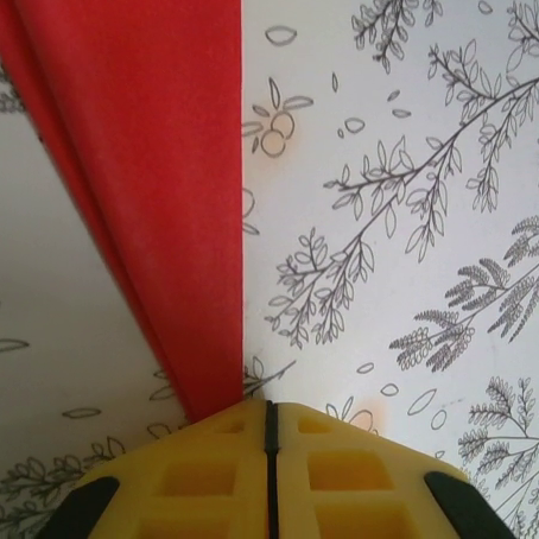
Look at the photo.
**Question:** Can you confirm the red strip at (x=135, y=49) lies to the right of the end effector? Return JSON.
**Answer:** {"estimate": false}

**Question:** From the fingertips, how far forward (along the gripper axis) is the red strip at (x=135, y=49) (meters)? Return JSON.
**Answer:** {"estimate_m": 0.005}

